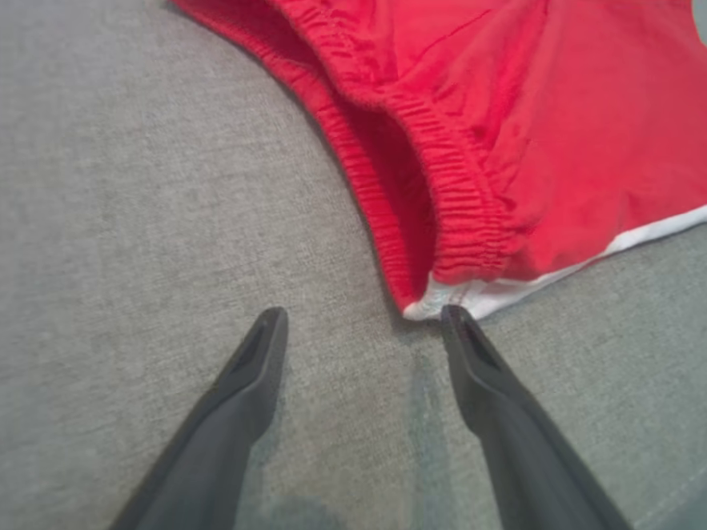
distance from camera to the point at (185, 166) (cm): 13.8
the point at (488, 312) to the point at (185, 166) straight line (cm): 11.4
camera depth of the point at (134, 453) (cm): 9.9
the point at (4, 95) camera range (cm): 14.0
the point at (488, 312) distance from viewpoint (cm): 13.0
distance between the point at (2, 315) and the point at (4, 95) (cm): 8.4
